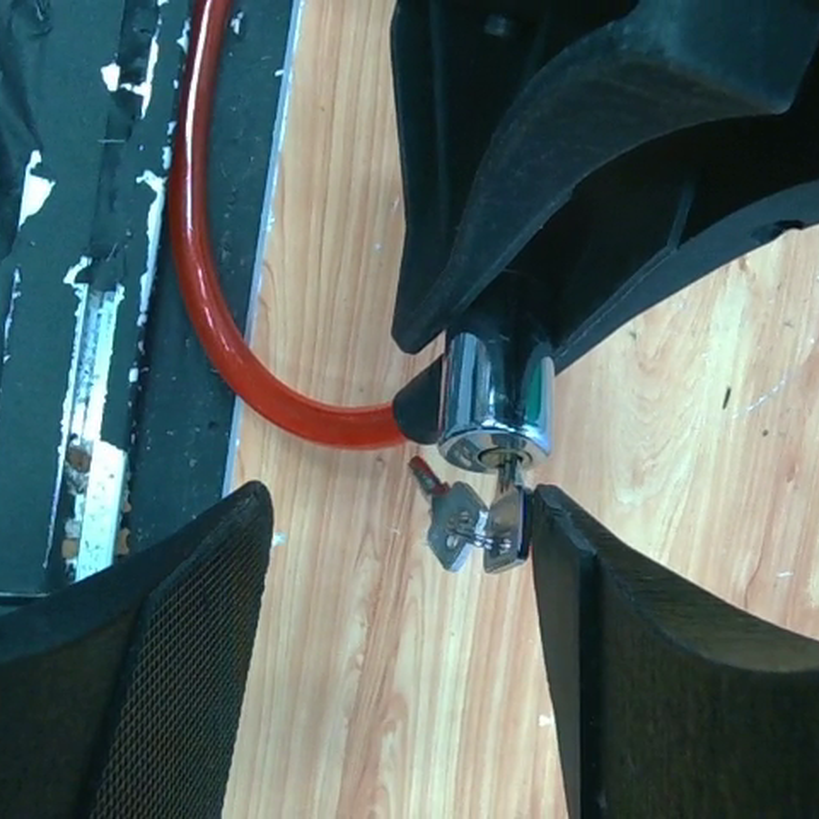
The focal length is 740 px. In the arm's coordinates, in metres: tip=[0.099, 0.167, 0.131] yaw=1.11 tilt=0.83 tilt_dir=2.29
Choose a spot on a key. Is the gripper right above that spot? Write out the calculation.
Key: at (456, 504)
Spot straight below the gripper: (298, 432)
Gap right in the picture ≈ 0.017 m
Gap up in the picture ≈ -0.005 m
Picture right, in the arm's axes = (cos(yaw), sin(yaw)) = (cos(1.11), sin(1.11)) = (0.445, 0.896)
Picture up, in the arm's axes = (-sin(yaw), cos(yaw)) = (-0.896, 0.445)
Move = gap right × picture right + gap up × picture up = 0.017 × (0.445, 0.896) + (-0.005) × (-0.896, 0.445) = (0.012, 0.013) m
Target = tip + move = (0.099, 0.167) + (0.012, 0.013) = (0.111, 0.180) m
Distance to move = √(0.012² + 0.013²) = 0.018 m
Lined up (within 0.02 m)? 0.018 < 0.02, so yes
